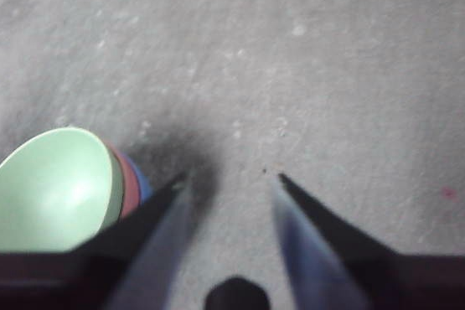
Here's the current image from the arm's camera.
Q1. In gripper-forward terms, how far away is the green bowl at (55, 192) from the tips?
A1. 19.6 centimeters

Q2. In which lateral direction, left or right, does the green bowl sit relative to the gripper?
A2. left

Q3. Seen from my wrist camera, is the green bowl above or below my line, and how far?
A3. down: 13.6 centimeters

